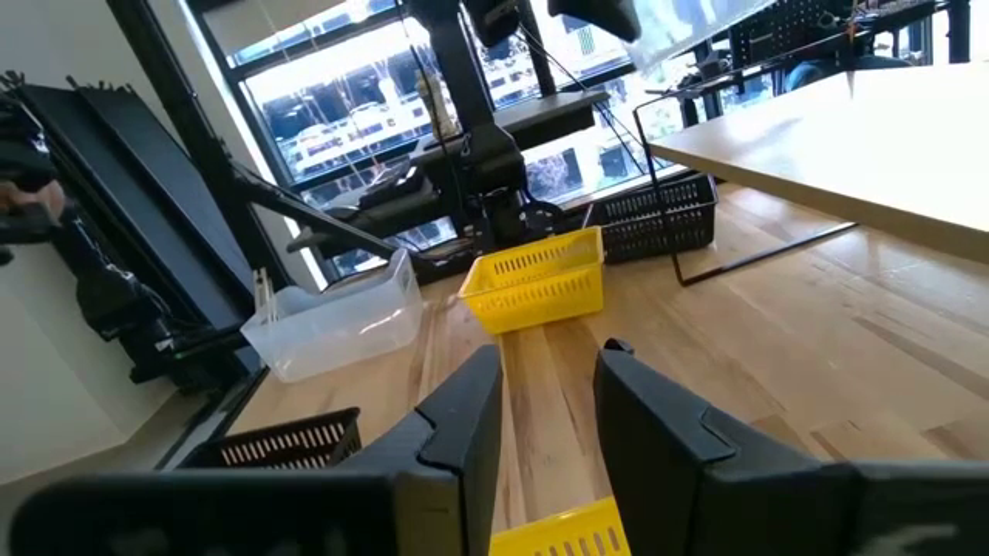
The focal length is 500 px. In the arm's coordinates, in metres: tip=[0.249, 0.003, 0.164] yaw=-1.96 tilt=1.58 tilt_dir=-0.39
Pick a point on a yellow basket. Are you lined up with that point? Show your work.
Yellow basket: pixel (533, 284)
Where the gripper would land if it went straight down: below the picture
Gap right in the picture ≈ -0.020 m
Gap up in the picture ≈ 0.375 m
Picture right, in the arm's axes = (cos(yaw), sin(yaw)) = (cos(-1.96), sin(-1.96)) = (-0.379, -0.925)
Picture up, in the arm's axes = (-sin(yaw), cos(yaw)) = (0.925, -0.379)
Move = gap right × picture right + gap up × picture up = -0.020 × (-0.379, -0.925) + 0.375 × (0.925, -0.379) = (0.354, -0.124) m
New position = tip + move = (0.249, 0.003) + (0.354, -0.124) = (0.603, -0.121) m
Distance to move = √(0.354² + (-0.124)²) = 0.375 m
Lined up (within 0.02 m)? 0.375 ≥ 0.02, so no
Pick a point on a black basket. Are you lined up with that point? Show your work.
Black basket: pixel (311, 442)
Where the gripper would land if it went straight down: below the picture
Gap right in the picture ≈ -0.212 m
Gap up in the picture ≈ 0.224 m
Picture right, in the arm's axes = (cos(yaw), sin(yaw)) = (cos(-1.96), sin(-1.96)) = (-0.379, -0.925)
Picture up, in the arm's axes = (-sin(yaw), cos(yaw)) = (0.925, -0.379)
Move = gap right × picture right + gap up × picture up = -0.212 × (-0.379, -0.925) + 0.224 × (0.925, -0.379) = (0.288, 0.111) m
New position = tip + move = (0.249, 0.003) + (0.288, 0.111) = (0.537, 0.114) m
Distance to move = √(0.288² + 0.111²) = 0.309 m
Lined up (within 0.02 m)? 0.309 ≥ 0.02, so no
